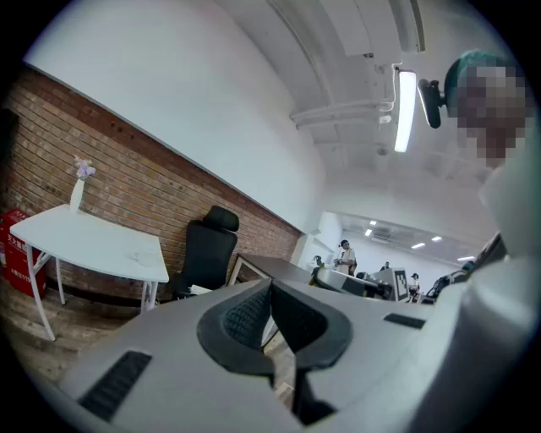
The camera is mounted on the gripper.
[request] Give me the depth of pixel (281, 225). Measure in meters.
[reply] 2.28
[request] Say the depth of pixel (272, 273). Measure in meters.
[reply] 1.37
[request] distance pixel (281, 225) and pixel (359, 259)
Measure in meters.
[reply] 5.78
